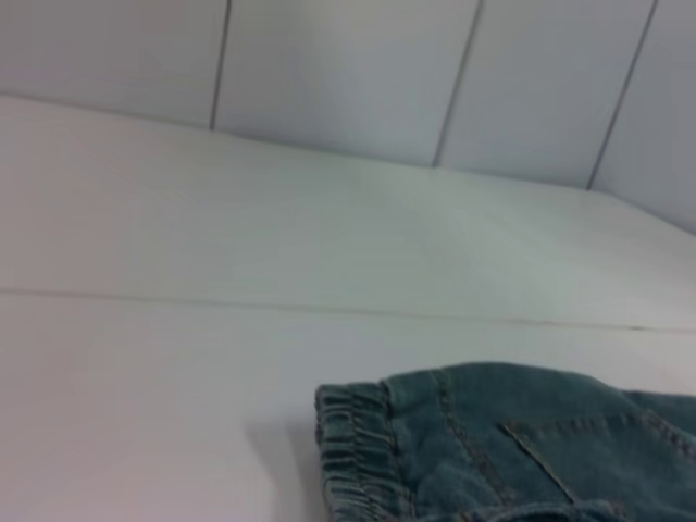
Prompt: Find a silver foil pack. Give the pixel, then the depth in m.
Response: I can't tell, because I don't see any silver foil pack.

Prompt: Report the depth value at pixel column 427, row 271. Roughly is fine.
Response: 0.67 m

